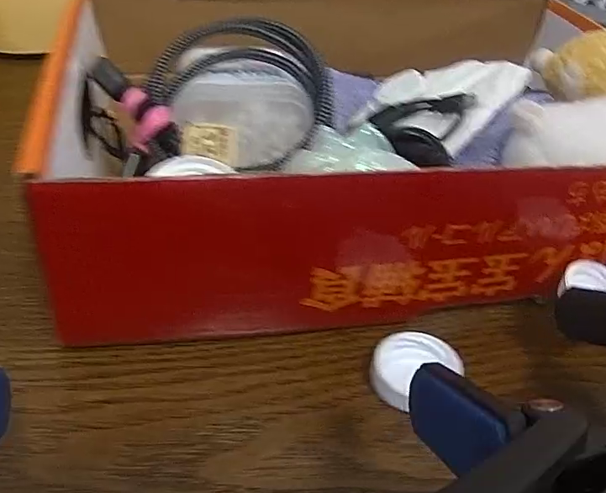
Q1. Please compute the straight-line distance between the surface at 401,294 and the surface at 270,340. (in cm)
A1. About 5.0 centimetres.

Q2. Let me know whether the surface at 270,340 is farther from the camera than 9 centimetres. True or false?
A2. True

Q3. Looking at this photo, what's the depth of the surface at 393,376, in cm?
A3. Its depth is about 20.7 centimetres.

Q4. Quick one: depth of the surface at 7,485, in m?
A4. Roughly 0.164 metres.

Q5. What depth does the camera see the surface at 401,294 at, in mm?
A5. 226 millimetres.

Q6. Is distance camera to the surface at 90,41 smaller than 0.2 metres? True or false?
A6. False

